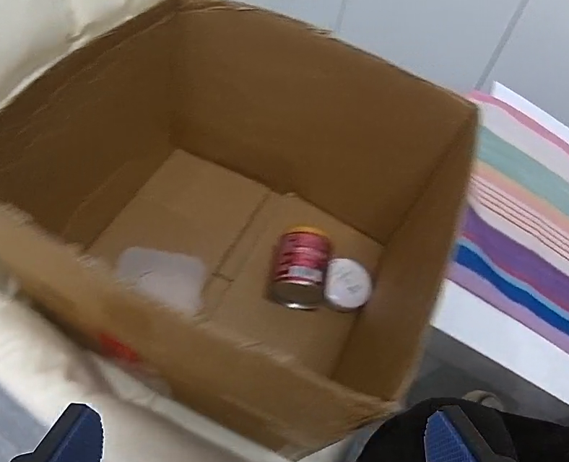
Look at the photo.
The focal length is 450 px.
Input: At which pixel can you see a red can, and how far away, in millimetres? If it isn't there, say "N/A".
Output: (300,268), 398 millimetres
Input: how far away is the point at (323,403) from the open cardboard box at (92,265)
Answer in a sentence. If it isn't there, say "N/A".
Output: The Euclidean distance from the open cardboard box at (92,265) to the point at (323,403) measures 131 millimetres.
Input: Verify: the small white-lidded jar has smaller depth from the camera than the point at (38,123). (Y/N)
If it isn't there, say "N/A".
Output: N
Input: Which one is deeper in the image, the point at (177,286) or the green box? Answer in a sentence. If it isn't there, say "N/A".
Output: N/A
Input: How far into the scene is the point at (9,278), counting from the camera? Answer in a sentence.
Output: Seen from the camera, the point at (9,278) lies at a depth of 325 millimetres.
